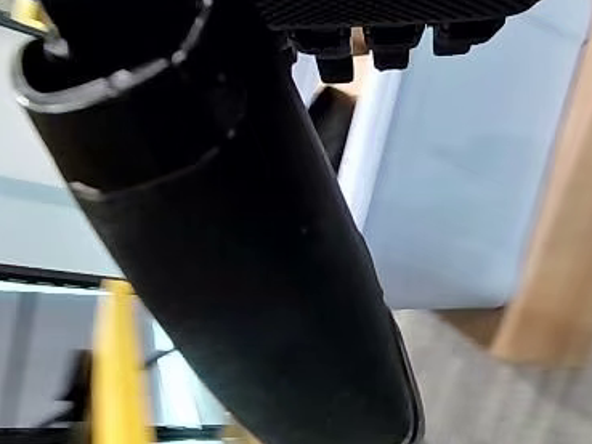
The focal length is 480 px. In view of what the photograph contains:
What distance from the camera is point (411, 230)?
472 mm

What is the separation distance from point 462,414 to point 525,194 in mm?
530

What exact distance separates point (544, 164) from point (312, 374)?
55.0 cm

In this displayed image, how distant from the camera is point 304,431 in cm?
10.5

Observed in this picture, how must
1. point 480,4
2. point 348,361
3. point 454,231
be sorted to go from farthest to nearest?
1. point 454,231
2. point 348,361
3. point 480,4

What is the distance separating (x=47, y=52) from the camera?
0.215 feet

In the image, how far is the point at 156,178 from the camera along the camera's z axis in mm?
68

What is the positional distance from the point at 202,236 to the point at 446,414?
0.991 m

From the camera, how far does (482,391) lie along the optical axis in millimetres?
859

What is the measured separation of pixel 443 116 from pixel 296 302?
43.2 cm

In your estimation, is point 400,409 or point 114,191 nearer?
point 114,191

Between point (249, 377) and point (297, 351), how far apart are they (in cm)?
1.1

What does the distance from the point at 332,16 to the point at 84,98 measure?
39 millimetres

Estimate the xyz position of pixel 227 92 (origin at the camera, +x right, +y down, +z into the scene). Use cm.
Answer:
(-0.9, -1.7, 6.5)

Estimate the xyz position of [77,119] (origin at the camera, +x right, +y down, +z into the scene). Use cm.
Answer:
(-2.7, -1.3, 6.5)

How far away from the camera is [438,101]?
1.529ft

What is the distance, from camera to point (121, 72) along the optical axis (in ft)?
0.205

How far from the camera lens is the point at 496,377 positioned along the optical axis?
831 mm

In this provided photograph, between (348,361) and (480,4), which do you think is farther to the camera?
(348,361)

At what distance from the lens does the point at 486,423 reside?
83.5cm

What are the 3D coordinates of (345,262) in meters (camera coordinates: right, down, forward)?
(0.009, 0.007, 0.087)

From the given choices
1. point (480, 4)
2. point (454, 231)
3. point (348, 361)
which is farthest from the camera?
point (454, 231)

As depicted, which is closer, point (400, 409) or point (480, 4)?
point (480, 4)
